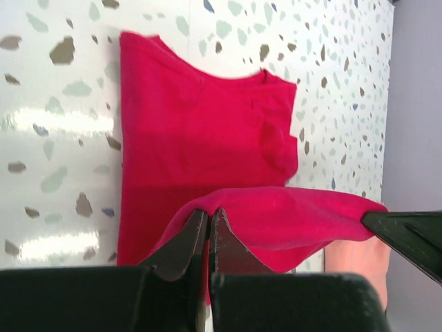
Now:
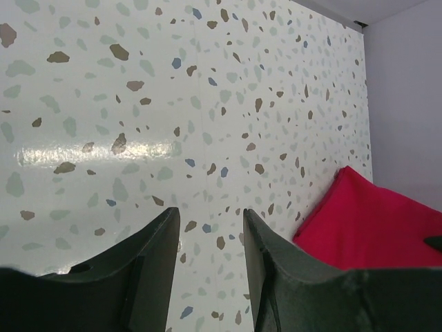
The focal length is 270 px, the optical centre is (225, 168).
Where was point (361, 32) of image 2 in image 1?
[392, 3]
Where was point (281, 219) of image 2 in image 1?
hidden
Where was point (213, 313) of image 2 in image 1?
hidden
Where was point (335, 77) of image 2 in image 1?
[357, 46]
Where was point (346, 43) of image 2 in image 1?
[374, 10]
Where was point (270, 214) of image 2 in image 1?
hidden
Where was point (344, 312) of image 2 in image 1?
on the gripper
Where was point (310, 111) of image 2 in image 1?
[324, 78]
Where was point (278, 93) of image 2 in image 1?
[290, 46]
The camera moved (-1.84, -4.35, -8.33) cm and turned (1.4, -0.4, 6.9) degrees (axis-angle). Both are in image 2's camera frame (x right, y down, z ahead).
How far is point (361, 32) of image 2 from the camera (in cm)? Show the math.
Same point in image 1: (392, 3)
Lens distortion: small
Corrected for the turn = (392, 3) rotated by (-1.4, 0.4, -6.9) degrees = (372, -7)
Parallax in y = -7 - 32 = -39 px
Pixels from centre = -7 - 168 = -175 px
Depth = (focal length × move down - pixels from centre × move ahead) / parallax = (270 × (-4.35) - (-175) × (-8.33)) / (-39) = (-1174.5 - 1457.75) / (-39) = -2632.25 / (-39) = 67.5 cm
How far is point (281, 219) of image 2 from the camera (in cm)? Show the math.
Same point in image 1: hidden, so can't triangulate
Estimated depth ≈ 45.6 cm
